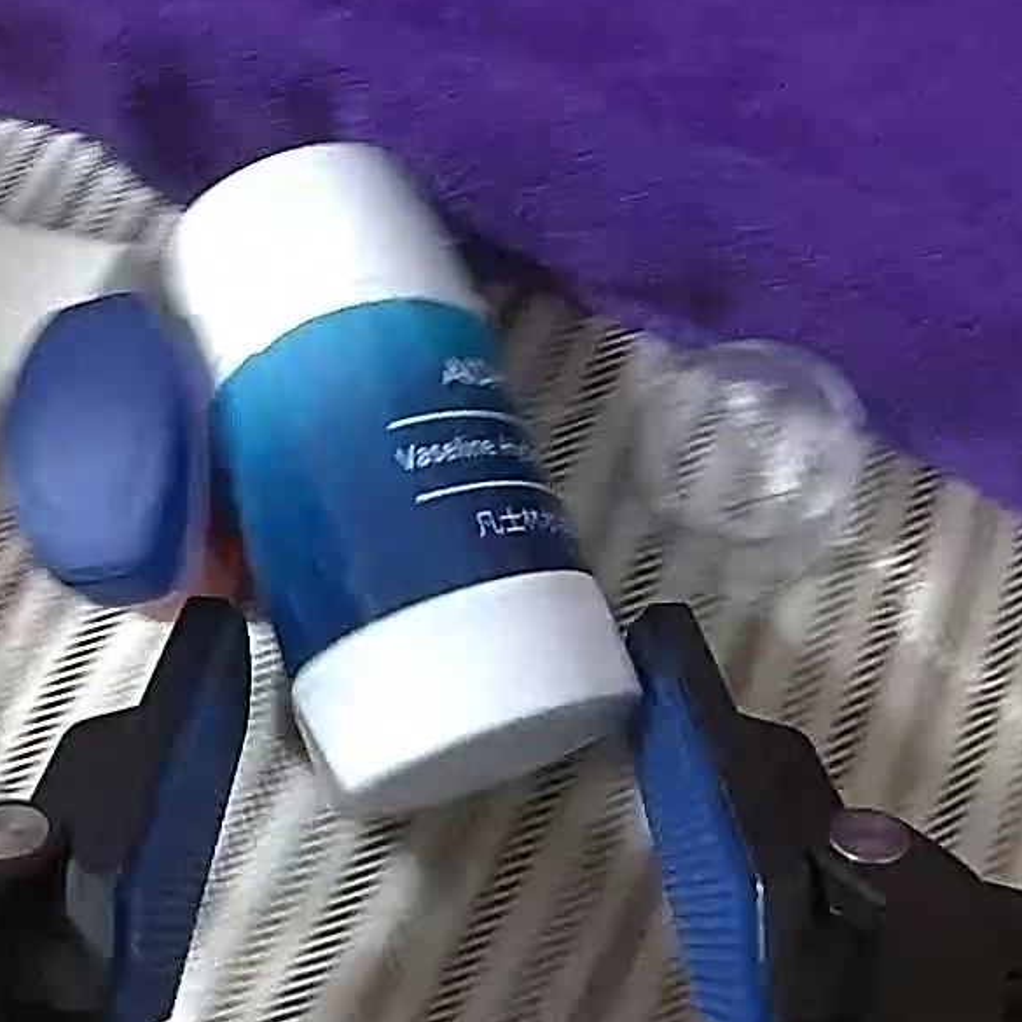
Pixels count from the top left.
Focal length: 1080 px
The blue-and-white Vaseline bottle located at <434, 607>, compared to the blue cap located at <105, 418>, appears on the right side in the image.
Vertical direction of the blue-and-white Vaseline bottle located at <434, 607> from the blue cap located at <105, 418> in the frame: down
